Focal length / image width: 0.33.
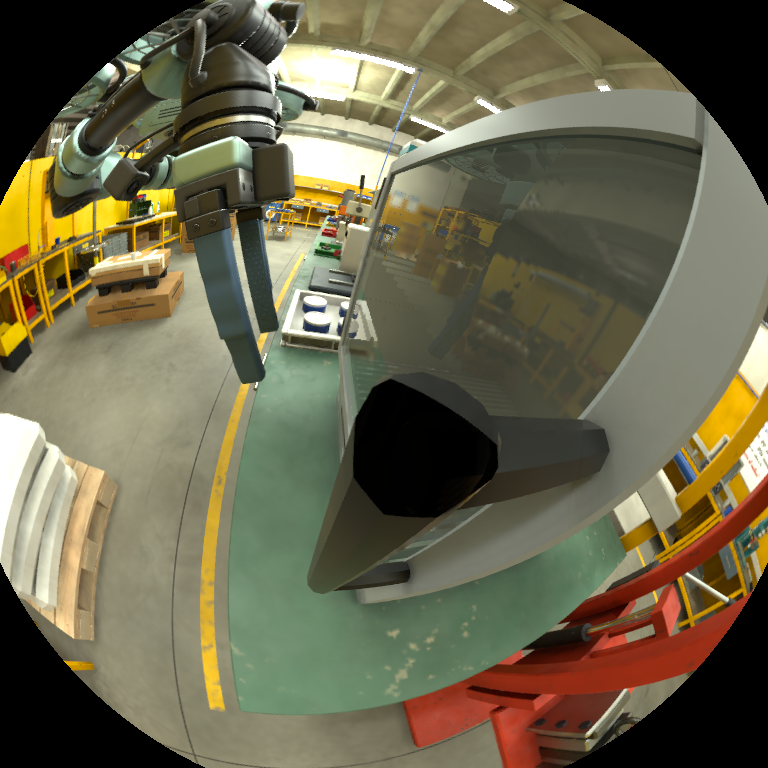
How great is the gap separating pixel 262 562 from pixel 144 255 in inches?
114.95

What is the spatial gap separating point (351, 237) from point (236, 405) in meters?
1.125

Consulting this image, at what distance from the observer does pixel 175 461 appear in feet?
3.055

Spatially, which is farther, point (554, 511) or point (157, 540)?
point (157, 540)

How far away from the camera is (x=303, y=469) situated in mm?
294

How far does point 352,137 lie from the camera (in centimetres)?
569.6

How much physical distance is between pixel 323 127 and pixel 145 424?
32.253ft

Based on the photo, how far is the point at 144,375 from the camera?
3.943ft

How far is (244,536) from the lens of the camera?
205 millimetres

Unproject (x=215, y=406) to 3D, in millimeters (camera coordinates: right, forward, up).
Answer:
(-993, 1275, -133)

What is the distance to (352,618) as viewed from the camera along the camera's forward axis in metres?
0.173

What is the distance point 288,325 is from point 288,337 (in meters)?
0.025

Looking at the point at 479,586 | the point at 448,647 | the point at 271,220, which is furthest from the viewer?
the point at 271,220

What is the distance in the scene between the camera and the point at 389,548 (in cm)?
2.3

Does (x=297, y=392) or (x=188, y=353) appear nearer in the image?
(x=297, y=392)

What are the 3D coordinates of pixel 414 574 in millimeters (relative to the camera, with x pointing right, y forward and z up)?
(12, 81, -75)

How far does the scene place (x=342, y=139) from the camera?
5.781 m

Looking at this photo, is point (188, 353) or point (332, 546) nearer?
point (332, 546)

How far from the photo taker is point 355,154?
646.4 cm

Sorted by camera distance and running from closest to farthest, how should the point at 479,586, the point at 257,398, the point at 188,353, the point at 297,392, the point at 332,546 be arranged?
the point at 332,546 → the point at 479,586 → the point at 257,398 → the point at 297,392 → the point at 188,353

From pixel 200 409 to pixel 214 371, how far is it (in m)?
0.356

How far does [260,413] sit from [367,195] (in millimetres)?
10125

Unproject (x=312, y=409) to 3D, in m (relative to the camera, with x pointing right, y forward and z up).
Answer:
(-0.108, 0.375, -0.039)
